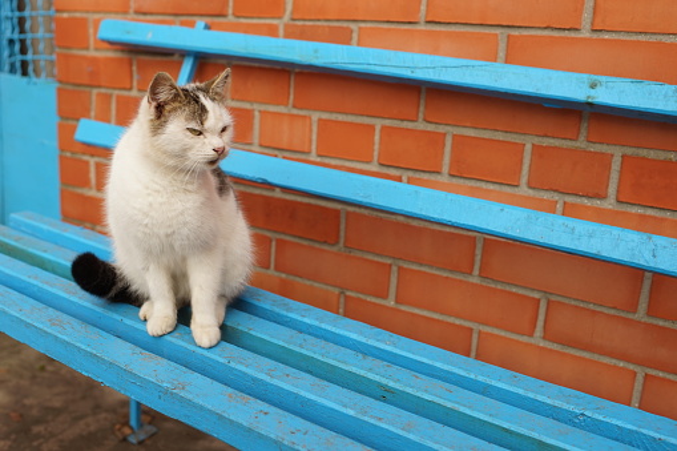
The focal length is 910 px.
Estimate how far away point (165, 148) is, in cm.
111.7
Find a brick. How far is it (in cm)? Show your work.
Pixel: (561, 274)
Edges: (482, 256), (640, 290)
Apparent size = sqrt((640 - 482)^2 + (290 - 256)^2) = 162 px
Real size ≈ 22.3 cm
Distance from the camera = focal length * real size / apparent size = 910 * 22.3 / 162 = 125.3 cm
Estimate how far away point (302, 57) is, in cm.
129.1
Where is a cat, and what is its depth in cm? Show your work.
Pixel: (173, 213)
Edges: (165, 333), (181, 88)
Apparent size = sqrt((181 - 165)^2 + (333 - 88)^2) = 246 px
Real size ≈ 31.1 cm
Distance from the camera = focal length * real size / apparent size = 910 * 31.1 / 246 = 115.0 cm
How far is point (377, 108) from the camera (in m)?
1.34
